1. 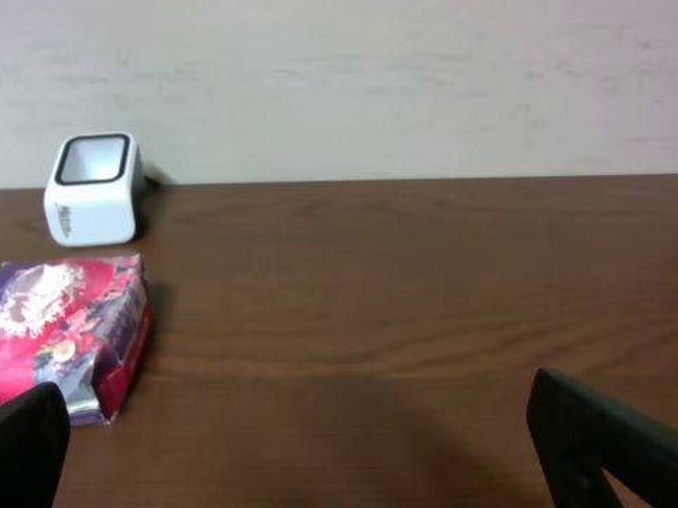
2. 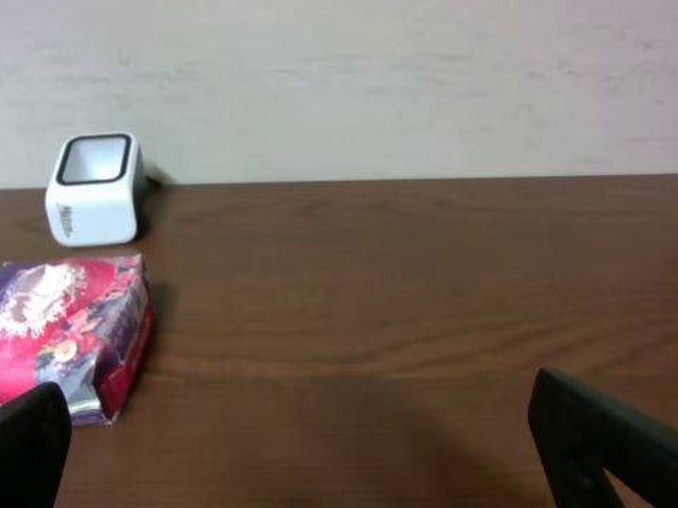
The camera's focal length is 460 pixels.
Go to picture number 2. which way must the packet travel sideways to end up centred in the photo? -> right
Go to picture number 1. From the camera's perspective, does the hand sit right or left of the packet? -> right
